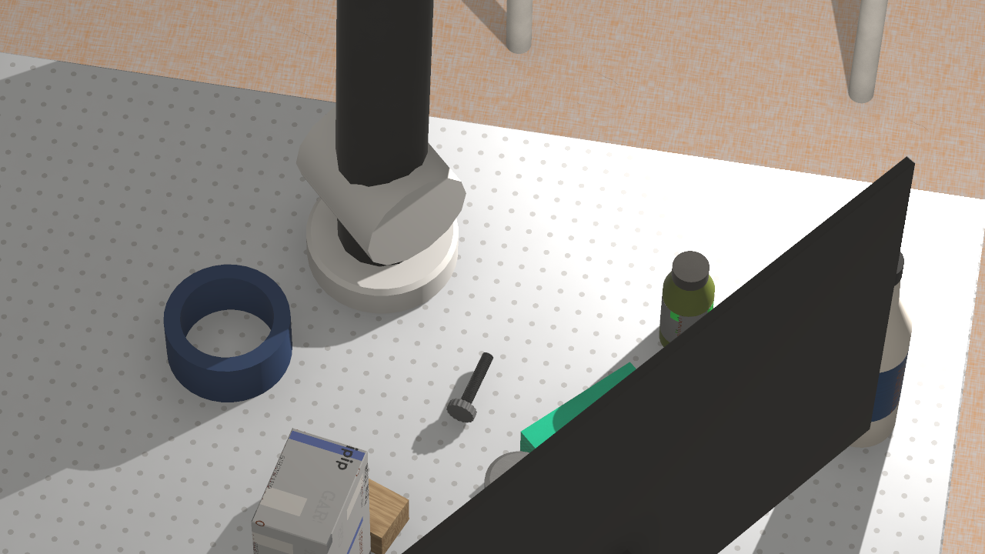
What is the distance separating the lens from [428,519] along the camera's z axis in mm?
3244

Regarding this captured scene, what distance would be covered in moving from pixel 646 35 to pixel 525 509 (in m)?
1.818

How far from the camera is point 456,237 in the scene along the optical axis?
3.353m

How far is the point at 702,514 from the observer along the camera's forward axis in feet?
9.780

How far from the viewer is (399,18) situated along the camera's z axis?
10.037 feet

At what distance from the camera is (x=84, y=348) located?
332.8 cm

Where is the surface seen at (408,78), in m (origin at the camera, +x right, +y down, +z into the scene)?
(-0.065, -0.152, 3.127)

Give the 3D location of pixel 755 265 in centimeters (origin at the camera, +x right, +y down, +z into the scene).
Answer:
(21.8, -0.9, 337.9)

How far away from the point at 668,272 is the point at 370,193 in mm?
286

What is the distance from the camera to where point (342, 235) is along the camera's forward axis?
131.21 inches

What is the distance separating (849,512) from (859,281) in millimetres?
403

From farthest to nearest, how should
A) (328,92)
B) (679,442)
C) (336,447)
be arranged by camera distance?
1. (328,92)
2. (336,447)
3. (679,442)

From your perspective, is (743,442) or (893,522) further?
(893,522)

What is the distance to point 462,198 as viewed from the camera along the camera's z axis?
3285mm

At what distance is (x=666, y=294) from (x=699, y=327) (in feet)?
1.747

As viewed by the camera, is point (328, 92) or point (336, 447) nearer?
point (336, 447)

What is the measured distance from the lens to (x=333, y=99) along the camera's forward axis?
4.439 metres
